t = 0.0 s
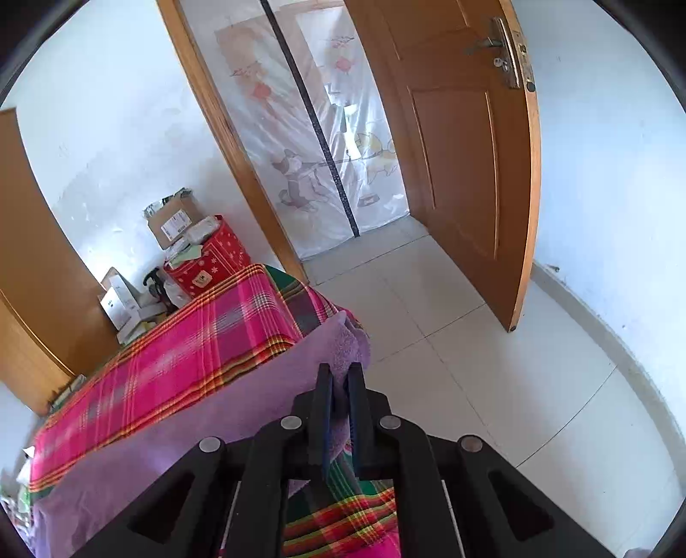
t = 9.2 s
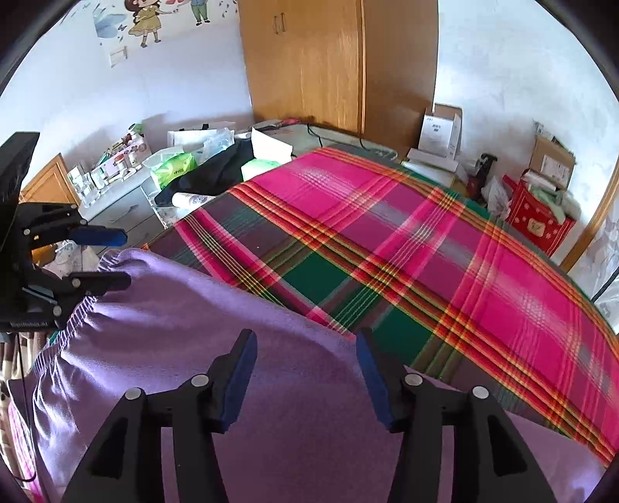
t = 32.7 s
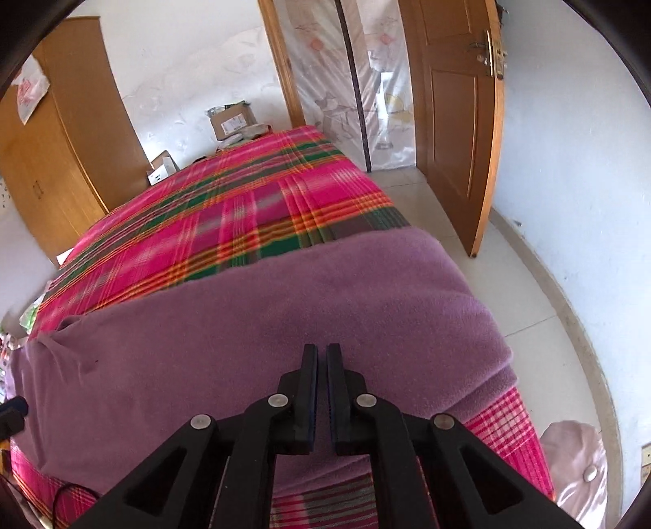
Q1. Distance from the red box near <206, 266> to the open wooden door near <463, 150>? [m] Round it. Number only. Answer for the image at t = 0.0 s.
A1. 1.00

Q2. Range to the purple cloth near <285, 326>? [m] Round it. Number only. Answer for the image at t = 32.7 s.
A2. 0.14

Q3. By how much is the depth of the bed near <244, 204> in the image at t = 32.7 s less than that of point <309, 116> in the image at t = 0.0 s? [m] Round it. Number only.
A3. 0.83

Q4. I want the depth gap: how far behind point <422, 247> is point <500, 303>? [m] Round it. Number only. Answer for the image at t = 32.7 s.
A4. 0.69

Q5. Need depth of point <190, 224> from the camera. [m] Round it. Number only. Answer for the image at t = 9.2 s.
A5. 0.23

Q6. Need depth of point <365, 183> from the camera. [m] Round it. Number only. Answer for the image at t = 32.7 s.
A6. 0.26

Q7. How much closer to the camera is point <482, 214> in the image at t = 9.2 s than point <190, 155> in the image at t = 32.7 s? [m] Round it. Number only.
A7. 1.00

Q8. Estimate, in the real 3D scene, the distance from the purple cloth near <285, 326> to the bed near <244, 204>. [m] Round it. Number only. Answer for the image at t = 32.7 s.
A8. 0.20

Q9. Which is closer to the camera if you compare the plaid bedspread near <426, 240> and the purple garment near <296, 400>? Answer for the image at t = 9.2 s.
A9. purple garment

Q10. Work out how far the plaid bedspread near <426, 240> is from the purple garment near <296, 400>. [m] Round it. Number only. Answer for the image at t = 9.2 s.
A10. 0.17

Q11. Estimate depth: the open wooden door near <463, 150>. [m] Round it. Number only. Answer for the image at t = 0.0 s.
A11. 0.70

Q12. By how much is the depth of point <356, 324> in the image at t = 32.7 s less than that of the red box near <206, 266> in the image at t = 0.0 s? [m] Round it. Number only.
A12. 0.76

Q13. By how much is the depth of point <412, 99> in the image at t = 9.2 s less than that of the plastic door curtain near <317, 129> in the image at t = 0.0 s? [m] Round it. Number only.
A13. 0.42

